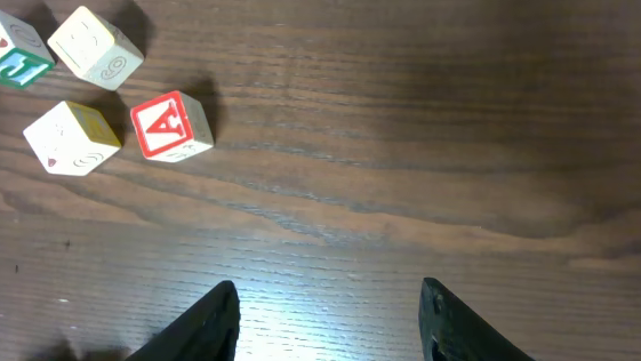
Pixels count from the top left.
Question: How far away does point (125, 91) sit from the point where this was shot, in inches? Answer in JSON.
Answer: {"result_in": 9.1}

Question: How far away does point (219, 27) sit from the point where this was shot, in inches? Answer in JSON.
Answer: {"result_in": 9.0}

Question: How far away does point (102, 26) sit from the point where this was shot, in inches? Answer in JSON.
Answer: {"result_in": 8.0}

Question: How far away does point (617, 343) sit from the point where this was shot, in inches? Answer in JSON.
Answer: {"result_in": 7.9}

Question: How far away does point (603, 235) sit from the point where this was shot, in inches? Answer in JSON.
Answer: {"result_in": 8.0}

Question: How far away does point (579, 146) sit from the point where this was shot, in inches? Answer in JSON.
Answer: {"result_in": 8.1}

